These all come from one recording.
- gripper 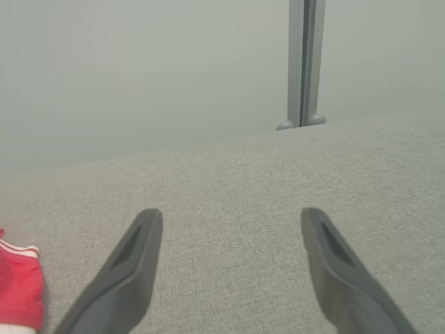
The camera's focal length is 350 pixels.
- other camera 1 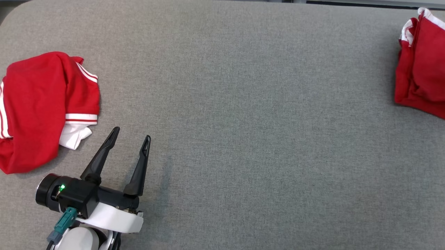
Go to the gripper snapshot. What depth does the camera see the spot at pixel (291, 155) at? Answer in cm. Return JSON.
{"value_cm": 34.5}
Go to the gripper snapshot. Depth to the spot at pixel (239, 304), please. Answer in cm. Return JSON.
{"value_cm": 19.5}
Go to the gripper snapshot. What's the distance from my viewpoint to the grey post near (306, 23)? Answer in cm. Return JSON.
{"value_cm": 66.4}
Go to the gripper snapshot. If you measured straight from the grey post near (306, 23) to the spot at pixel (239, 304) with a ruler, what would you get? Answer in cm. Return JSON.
{"value_cm": 60.3}
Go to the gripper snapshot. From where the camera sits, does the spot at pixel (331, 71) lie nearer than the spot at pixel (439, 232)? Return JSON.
{"value": false}
